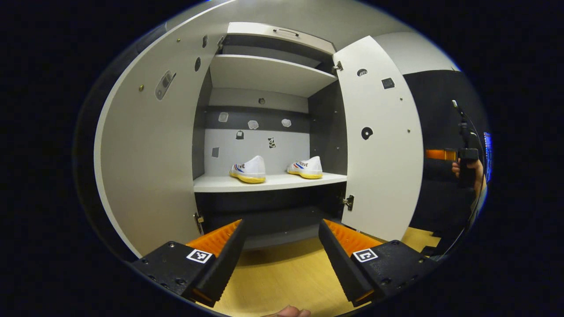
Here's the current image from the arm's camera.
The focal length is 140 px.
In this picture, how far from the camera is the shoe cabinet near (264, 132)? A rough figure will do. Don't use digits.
sixty centimetres
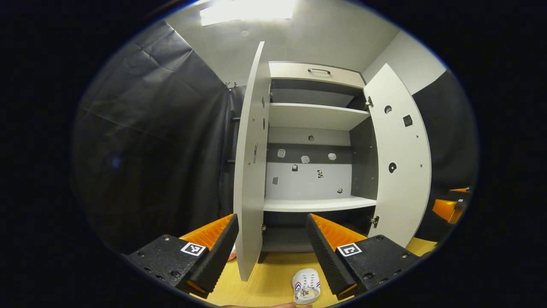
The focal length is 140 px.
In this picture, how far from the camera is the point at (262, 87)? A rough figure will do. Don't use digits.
thirty-four centimetres
